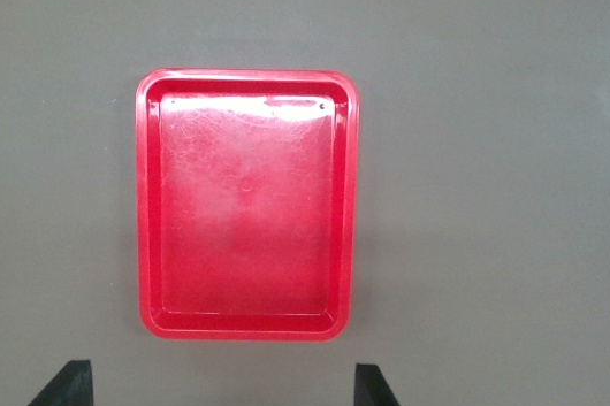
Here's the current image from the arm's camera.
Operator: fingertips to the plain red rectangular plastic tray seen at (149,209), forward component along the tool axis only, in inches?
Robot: around 15.2 inches
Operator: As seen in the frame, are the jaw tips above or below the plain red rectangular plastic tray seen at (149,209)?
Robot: below
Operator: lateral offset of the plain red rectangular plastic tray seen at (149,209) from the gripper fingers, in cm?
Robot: 11.8 centimeters left
